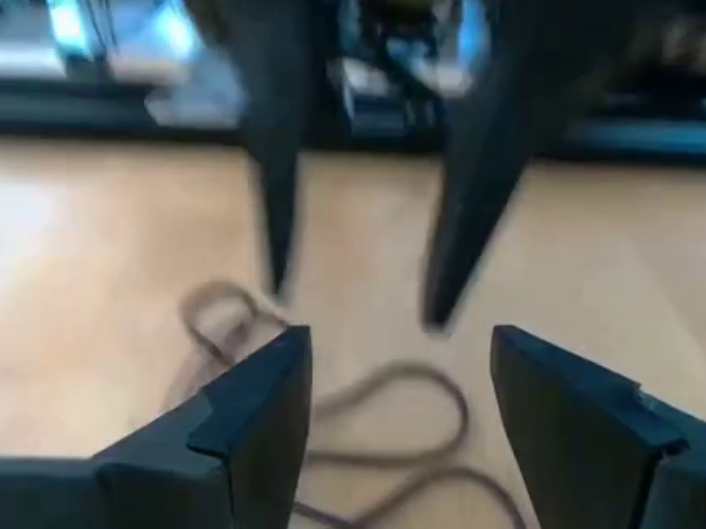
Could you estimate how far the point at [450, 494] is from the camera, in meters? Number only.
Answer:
0.150
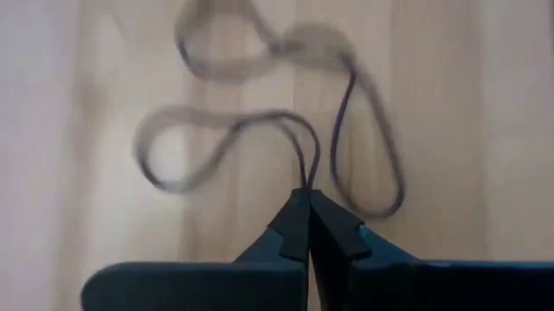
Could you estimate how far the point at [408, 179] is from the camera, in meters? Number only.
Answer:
0.127
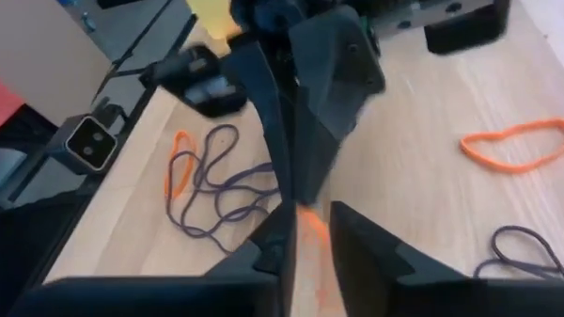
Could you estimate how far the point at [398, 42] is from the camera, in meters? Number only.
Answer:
0.318
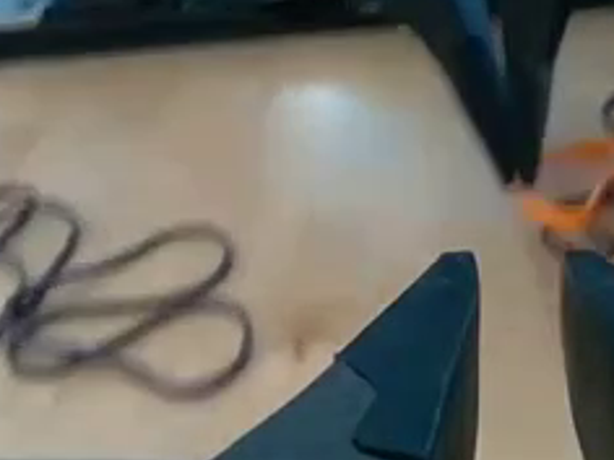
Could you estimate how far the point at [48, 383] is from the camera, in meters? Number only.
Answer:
0.256
